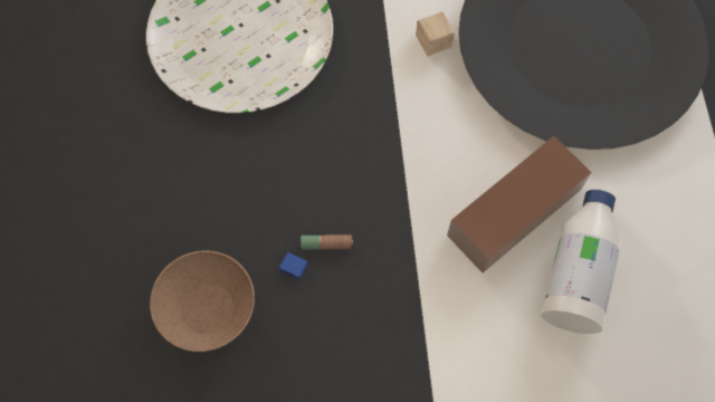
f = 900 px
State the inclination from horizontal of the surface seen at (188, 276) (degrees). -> 49
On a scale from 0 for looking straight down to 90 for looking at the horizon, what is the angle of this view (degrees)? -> 22
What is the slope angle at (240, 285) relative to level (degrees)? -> 54
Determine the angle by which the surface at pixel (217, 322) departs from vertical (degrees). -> 90
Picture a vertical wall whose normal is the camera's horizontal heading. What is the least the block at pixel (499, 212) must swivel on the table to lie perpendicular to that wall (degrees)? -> 49
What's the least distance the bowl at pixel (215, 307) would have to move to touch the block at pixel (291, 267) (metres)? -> 0.038
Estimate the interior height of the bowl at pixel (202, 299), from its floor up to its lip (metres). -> 0.032
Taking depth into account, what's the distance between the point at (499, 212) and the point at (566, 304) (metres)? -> 0.109
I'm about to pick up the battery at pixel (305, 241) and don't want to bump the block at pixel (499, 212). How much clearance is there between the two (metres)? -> 0.094
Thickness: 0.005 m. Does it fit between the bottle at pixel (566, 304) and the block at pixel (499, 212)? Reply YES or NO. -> YES
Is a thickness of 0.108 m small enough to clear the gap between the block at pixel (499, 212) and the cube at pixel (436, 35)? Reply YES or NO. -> YES
